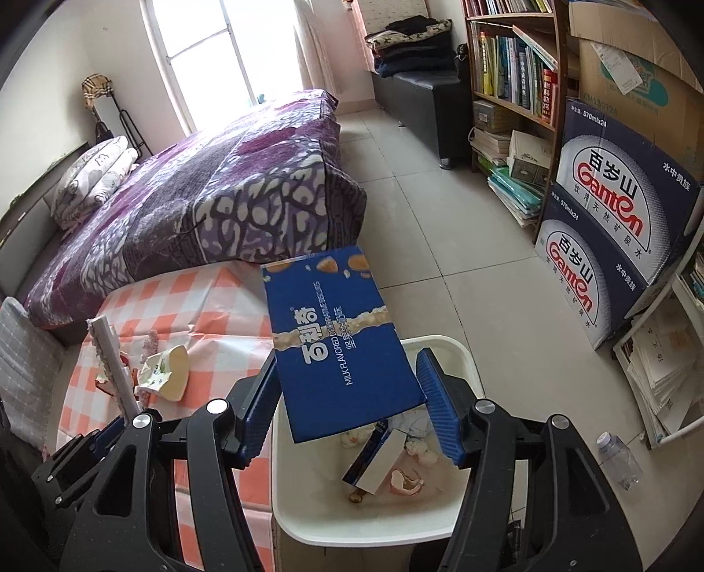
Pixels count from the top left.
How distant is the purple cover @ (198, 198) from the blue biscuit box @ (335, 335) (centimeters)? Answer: 54.9 centimetres
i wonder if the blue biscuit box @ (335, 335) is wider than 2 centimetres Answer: Yes
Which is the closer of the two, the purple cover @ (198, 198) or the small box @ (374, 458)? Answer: The small box
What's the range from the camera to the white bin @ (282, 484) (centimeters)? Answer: 22.0 centimetres
